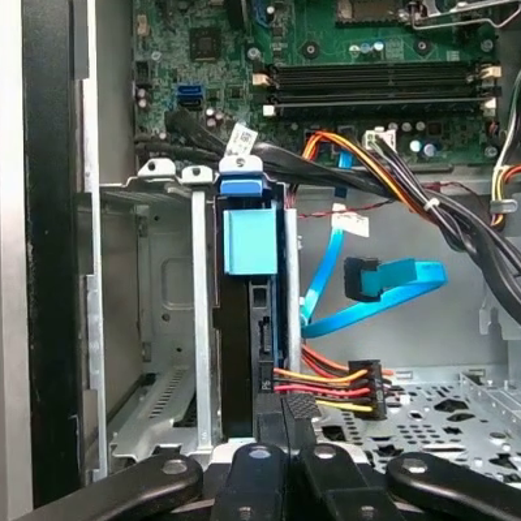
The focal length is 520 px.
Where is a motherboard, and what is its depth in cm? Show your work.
Position in the image: (274, 24)
Edge pixels: (134, 35), (495, 35)
Apparent span = 495 - 134 = 361 px
Actual span ≈ 24.3 cm
Distance from the camera = focal length · actual span / apparent span = 520 · 24.3 / 361 = 35.0 cm
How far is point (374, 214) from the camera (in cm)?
36.2
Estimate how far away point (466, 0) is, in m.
0.34
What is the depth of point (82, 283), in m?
0.20
